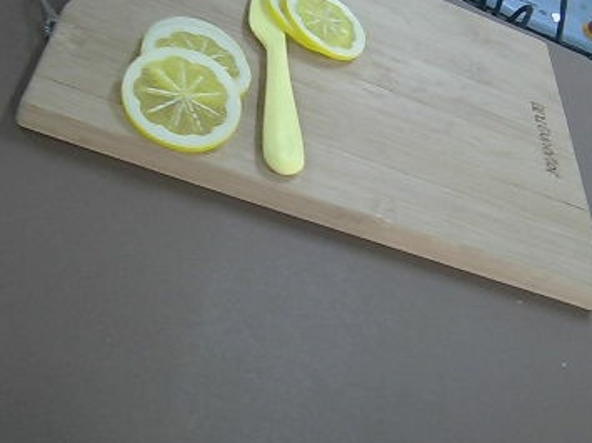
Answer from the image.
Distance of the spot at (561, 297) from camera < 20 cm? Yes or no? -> No.
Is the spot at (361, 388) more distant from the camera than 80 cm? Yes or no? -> No.
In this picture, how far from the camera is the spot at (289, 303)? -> 36.4 cm.
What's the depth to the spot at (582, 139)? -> 56.8 cm.
